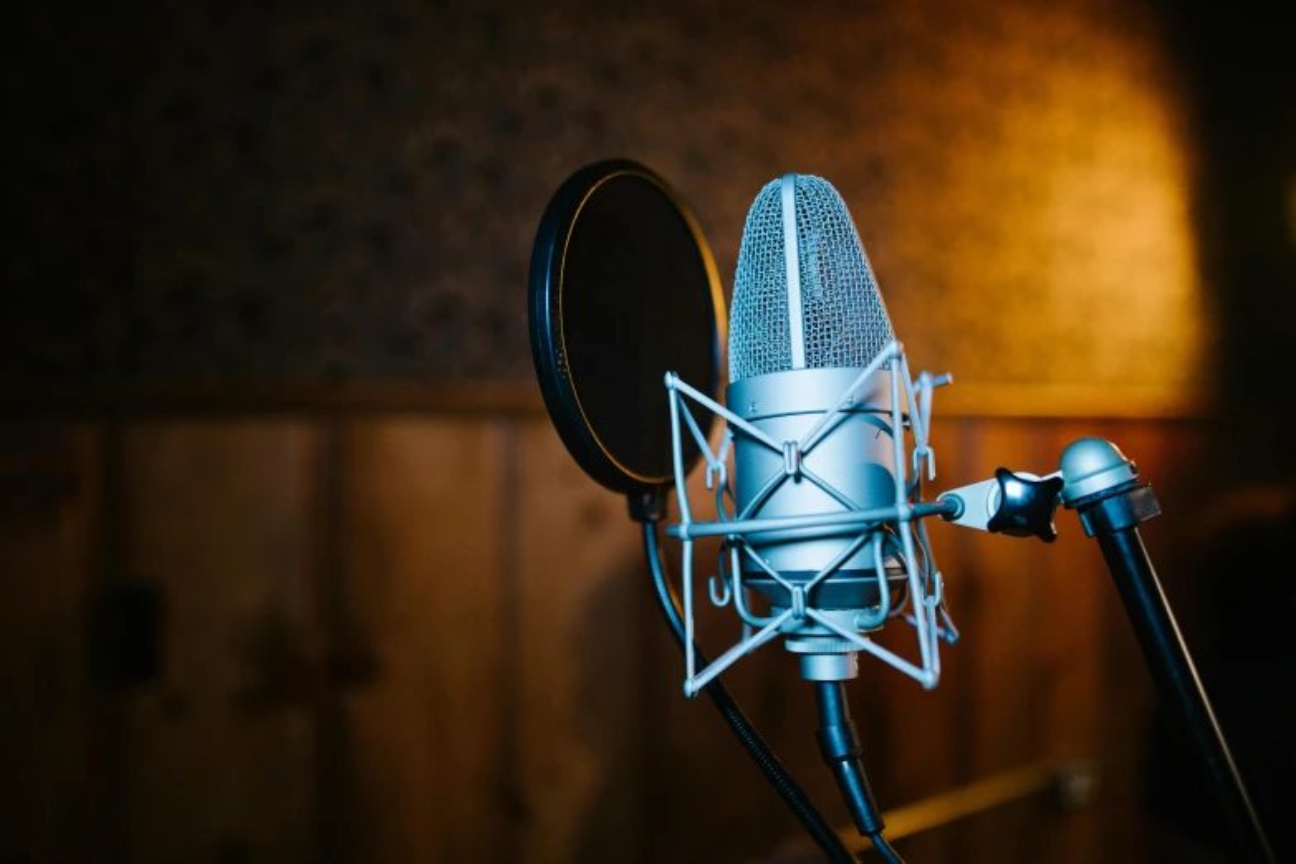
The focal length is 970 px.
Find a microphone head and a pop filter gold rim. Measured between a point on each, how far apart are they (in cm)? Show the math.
Microphone head: pixel (821, 292), depth ≈ 41.3 cm
Pop filter gold rim: pixel (558, 321), depth ≈ 41.5 cm
Gap in the image plane ≈ 11.3 cm
Depth gap = 41.5 − 41.3 = 0.2 cm
Straight-line distance = √(gap in the image plane² + depth gap²) = √(11.3² + 0.2²) = 11.3 cm
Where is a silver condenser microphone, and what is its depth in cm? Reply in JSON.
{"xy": [815, 452], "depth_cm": 38.5}
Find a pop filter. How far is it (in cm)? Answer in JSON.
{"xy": [623, 321], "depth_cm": 46.6}
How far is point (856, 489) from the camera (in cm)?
38.4
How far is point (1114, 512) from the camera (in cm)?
37.1
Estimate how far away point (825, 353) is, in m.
0.408
